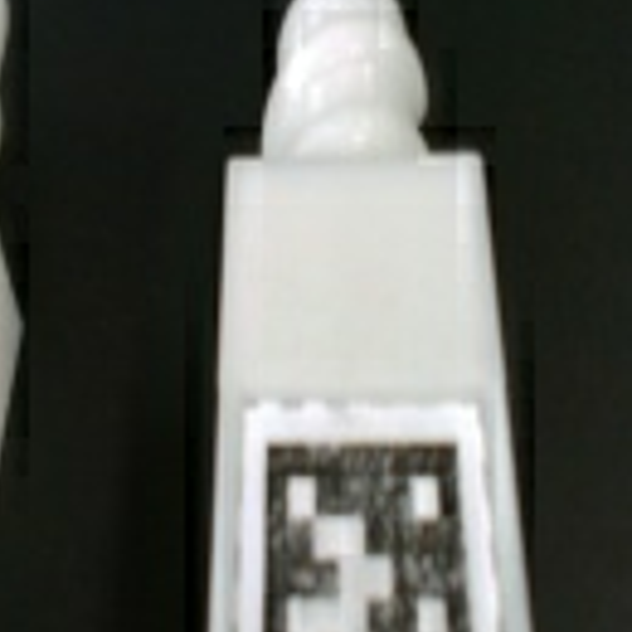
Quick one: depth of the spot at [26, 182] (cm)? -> The spot at [26, 182] sits about 12.9cm away.
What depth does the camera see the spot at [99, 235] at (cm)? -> 12.5cm or so.
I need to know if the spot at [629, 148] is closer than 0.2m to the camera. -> yes
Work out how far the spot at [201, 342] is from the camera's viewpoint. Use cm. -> Somewhere near 11.9cm.
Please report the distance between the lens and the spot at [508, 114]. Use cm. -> 13.6cm, roughly.
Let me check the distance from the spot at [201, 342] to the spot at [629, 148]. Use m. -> Roughly 0.076m in a straight line.
